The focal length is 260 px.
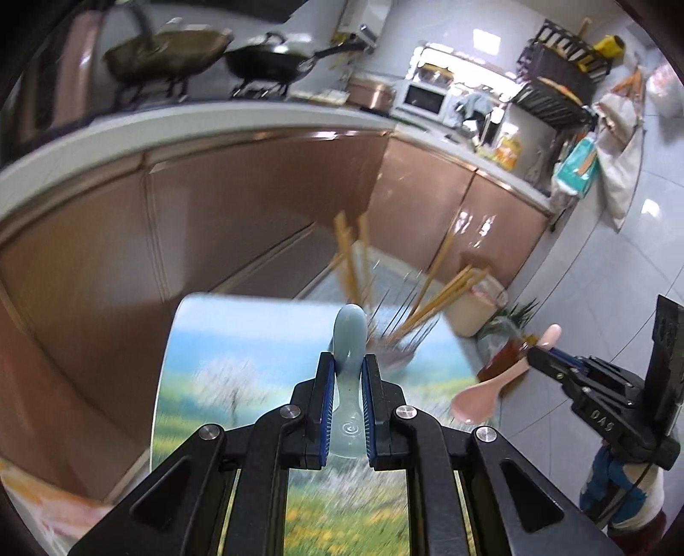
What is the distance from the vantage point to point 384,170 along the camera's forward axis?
122.0 centimetres

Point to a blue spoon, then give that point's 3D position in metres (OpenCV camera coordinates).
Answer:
[350,338], at (0.001, 0.021, 0.116)

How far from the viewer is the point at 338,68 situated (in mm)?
1215

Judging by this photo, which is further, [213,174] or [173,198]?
[213,174]

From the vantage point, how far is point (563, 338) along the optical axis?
76.6 cm

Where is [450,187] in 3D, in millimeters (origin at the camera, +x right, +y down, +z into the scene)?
(494, -497, 1119)

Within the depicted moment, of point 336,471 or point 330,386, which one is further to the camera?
point 336,471

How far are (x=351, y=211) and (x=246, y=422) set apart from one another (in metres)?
1.010

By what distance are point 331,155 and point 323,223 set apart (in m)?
0.282

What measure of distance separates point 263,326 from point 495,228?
1.159 m

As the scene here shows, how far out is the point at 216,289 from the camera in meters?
0.536

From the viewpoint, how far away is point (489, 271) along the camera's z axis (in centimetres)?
124.3

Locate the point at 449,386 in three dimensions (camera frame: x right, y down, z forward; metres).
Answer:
(0.199, 0.184, 0.459)

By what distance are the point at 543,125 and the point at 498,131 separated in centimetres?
33.1

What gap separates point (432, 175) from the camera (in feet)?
3.709

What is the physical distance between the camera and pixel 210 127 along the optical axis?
0.303m

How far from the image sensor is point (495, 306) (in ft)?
3.501

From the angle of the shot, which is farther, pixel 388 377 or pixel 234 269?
pixel 234 269
